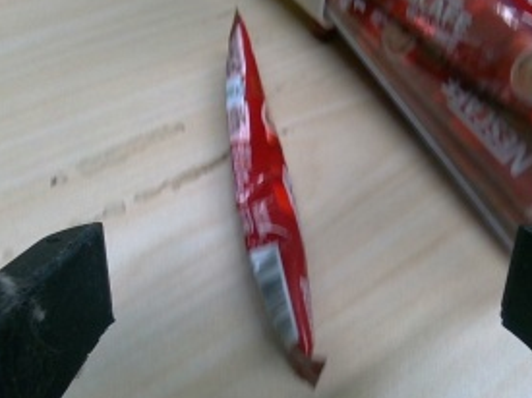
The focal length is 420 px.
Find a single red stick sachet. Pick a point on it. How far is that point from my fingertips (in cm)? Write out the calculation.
Where the fingertips would meet: pixel (304, 238), depth ≈ 11.4 cm
Single red stick sachet: pixel (266, 199), depth ≈ 14.2 cm
Forward = object depth − fingertip depth = 14.2 − 11.4 = 2.8 cm
Right of the fingertips ≈ -1.1 cm
Down from the fingertips ≈ -1.1 cm
Straight-line distance = √(forward² + right² + down²) = √(2.8² + (-1.1)² + (-1.1)²) = 3.2 cm
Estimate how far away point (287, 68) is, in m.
0.196
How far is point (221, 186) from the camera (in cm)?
16.3
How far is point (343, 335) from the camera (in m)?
0.136
